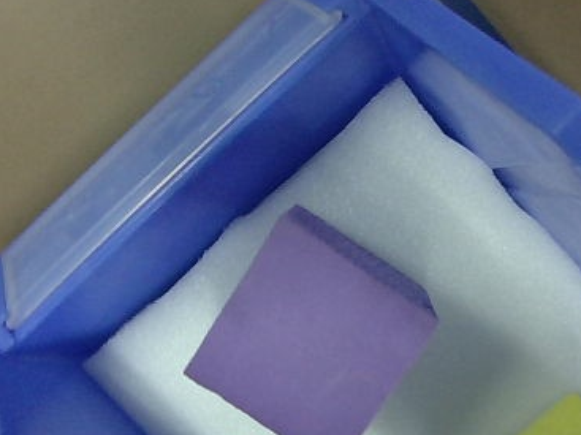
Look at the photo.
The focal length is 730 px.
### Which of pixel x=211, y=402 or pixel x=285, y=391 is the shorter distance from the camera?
Pixel x=285, y=391.

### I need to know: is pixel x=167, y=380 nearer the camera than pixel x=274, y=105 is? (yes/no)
No.

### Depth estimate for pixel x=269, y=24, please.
Approximately 26.2 cm.

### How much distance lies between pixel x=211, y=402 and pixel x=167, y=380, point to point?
Approximately 2.0 cm.

